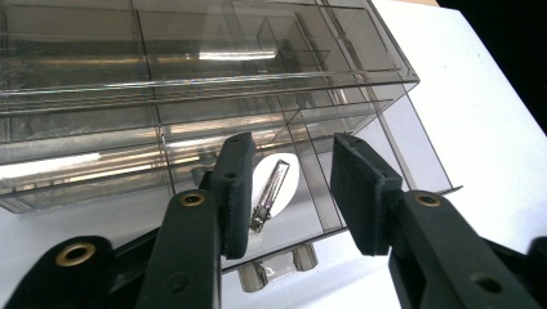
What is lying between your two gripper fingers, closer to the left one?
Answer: A slim metal clip-like piece on a white oval
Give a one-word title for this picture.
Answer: Gripper
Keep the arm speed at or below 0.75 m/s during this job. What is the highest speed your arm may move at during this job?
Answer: My arm may move at up to 0.75 m/s.
I need to know which of the metal hair clip at column 271, row 193 and the surface at column 379, row 44 is farther from the camera.
Answer: the surface at column 379, row 44
Let me know the depth of the surface at column 228, row 111. Answer in centimeters. Round it. Spell it out.
Answer: fourteen centimetres
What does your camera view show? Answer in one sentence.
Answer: Two black gripper fingers reach towards a see-through, smoky plastic container on a white surface, with a small metal piece on a white rounded item inside.
Give the depth of the white oval card at column 288, row 174 relative to the camera. Answer in centimeters. Round it. Spell it out.
Answer: fifteen centimetres
